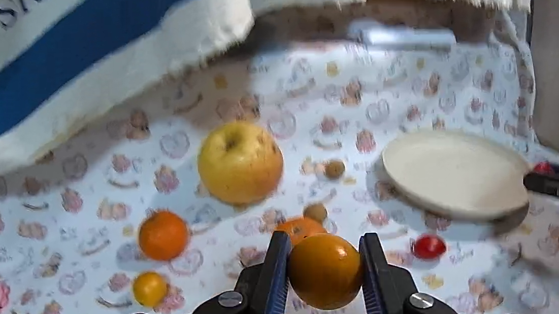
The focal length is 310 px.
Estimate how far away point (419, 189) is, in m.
0.336
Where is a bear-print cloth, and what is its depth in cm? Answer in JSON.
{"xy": [56, 225], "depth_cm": 27.9}
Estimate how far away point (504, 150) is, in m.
0.380
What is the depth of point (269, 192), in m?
0.327
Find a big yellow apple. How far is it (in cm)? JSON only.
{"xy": [239, 157], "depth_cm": 29.2}
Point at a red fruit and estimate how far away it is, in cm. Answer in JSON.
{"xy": [428, 246], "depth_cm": 25.0}
